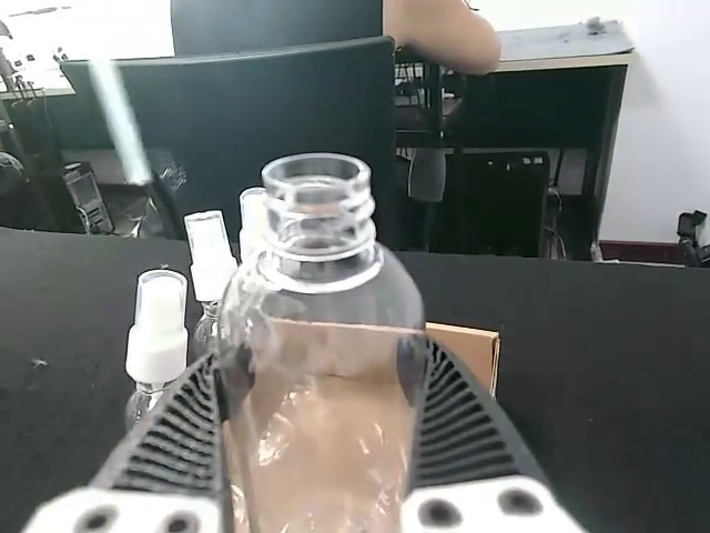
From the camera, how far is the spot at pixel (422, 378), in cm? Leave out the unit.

11.2

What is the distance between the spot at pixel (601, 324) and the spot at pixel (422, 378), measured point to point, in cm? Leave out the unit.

30.8

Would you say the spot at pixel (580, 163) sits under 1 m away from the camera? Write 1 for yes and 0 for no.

0

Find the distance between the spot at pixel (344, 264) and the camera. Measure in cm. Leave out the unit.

10.5

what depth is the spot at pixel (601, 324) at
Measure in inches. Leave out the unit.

14.5

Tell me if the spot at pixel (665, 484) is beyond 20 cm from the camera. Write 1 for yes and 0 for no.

1

